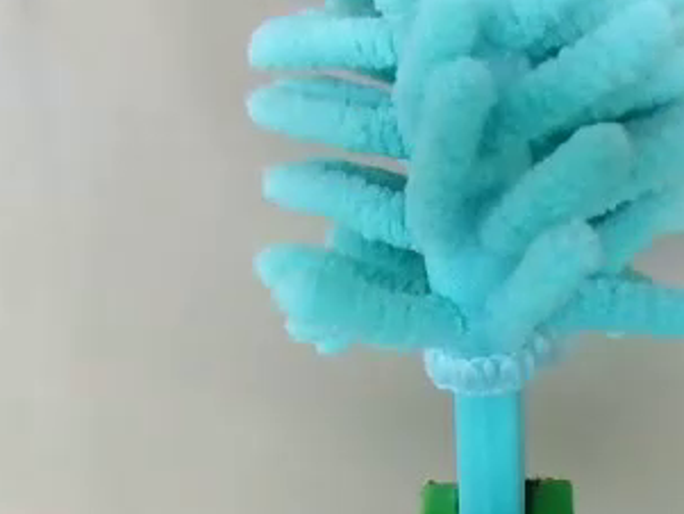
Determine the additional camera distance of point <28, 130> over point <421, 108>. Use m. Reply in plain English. It's 0.302 metres farther away.
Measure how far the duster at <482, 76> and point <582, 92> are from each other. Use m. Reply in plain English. That's roughly 0.013 metres.
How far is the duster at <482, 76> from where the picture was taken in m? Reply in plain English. Somewhere near 0.092 metres.
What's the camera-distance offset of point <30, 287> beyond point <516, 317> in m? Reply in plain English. Just about 0.300 metres.
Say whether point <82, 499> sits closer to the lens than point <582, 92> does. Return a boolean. false
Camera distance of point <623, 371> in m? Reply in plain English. Depth: 0.308 metres.
